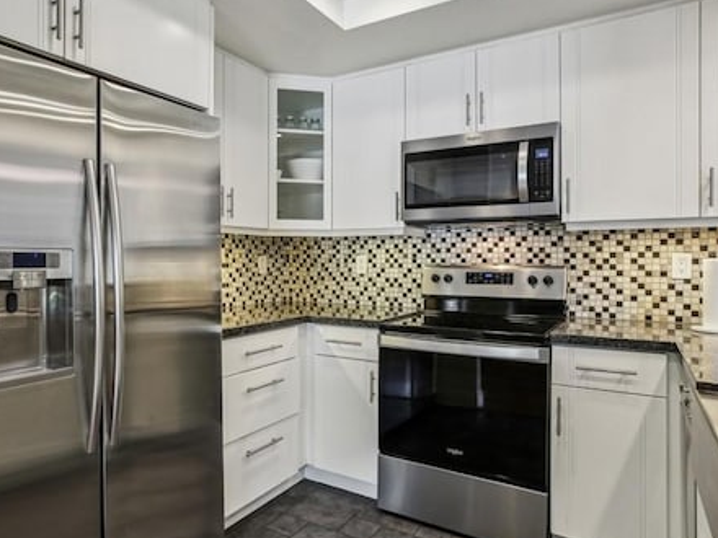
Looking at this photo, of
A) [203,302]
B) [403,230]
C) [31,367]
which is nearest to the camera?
[31,367]

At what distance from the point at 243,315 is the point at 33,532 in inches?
54.7

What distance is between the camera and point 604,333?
208 centimetres

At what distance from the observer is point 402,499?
2361 millimetres

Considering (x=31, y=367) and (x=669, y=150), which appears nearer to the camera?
(x=31, y=367)

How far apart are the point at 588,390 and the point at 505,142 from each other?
3.73 ft

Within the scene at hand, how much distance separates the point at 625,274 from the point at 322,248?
1715 millimetres

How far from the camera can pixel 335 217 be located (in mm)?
2858

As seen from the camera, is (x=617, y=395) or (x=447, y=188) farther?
(x=447, y=188)

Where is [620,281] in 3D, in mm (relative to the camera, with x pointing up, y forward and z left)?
(-55, 2471, -1230)

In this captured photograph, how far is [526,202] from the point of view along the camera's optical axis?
91.4 inches

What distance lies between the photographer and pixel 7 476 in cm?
128

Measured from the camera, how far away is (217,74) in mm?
2431

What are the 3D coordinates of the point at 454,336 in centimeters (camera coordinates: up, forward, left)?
(-29, 219, -40)

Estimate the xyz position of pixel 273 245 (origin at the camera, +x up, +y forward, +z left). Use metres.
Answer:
(0.15, 3.19, 0.55)

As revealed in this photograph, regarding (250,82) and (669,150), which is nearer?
(669,150)

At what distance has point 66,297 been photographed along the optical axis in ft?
4.62

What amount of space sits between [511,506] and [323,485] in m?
1.00

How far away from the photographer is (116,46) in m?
1.60

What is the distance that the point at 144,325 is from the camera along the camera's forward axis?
1627 millimetres

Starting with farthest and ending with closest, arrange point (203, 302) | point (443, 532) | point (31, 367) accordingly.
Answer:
point (443, 532) > point (203, 302) > point (31, 367)

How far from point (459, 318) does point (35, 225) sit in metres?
1.85

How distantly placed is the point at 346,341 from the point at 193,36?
1.52 meters
